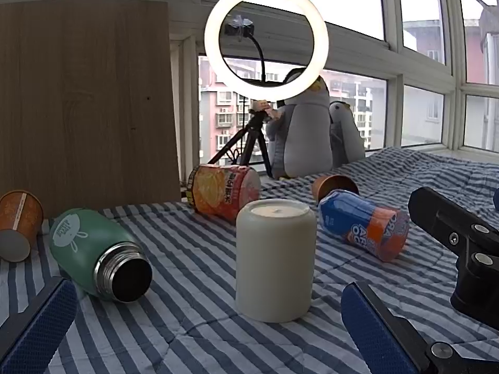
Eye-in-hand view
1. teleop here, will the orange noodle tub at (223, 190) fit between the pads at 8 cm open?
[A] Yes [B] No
[B]
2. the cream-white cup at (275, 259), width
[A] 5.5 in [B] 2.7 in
[B]
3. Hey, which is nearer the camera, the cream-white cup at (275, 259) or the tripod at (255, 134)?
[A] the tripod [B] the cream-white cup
[B]
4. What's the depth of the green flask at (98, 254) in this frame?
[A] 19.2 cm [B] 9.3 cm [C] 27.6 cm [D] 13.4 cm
[C]
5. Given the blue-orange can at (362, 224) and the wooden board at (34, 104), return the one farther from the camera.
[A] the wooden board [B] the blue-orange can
[A]
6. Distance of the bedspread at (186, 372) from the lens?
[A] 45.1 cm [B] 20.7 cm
[B]
